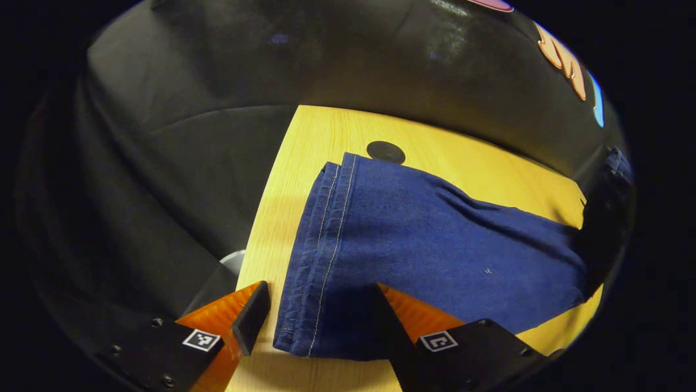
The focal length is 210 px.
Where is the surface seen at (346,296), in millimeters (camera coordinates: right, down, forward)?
(1, 76, 126)

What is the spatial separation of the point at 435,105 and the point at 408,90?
0.06 meters

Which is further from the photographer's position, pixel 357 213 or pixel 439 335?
pixel 357 213

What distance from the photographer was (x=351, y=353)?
3.80 inches

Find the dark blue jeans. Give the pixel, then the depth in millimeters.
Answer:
(426, 247), 167 millimeters

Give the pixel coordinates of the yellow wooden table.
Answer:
(294,385)

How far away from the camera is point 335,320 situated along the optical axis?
0.11 metres

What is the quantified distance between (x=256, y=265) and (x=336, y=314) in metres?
0.07

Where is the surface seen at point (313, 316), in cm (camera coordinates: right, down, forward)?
(-2.0, 8.8, 11.2)

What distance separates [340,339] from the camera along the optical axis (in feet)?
0.34

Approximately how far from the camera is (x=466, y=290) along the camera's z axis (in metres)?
0.14

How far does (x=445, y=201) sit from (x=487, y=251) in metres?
0.08

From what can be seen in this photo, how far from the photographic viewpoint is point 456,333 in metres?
0.06

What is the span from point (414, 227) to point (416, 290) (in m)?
0.06

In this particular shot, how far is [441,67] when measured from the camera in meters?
0.25

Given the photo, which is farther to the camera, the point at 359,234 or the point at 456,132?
the point at 456,132

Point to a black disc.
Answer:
(386, 152)

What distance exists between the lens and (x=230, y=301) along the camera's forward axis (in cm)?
9.1

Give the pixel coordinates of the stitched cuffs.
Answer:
[321, 260]

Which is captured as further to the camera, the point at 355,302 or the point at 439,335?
the point at 355,302

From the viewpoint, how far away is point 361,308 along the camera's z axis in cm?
12.1
